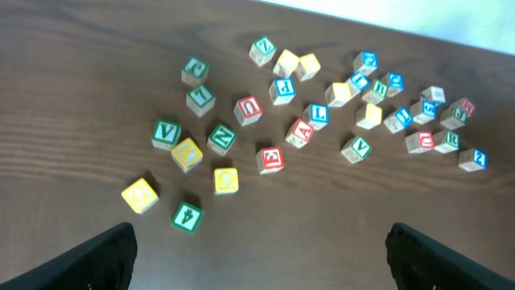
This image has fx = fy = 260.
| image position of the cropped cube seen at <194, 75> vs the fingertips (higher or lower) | Higher. |
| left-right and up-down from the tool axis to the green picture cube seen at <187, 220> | Left 8.7 centimetres and down 14.8 centimetres. |
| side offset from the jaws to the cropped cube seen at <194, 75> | Left 9.4 centimetres. |
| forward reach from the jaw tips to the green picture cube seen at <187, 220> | 17.3 centimetres. |
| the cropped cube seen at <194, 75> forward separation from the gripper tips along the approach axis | 31.1 centimetres. |
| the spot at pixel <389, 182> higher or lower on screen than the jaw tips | Higher. |
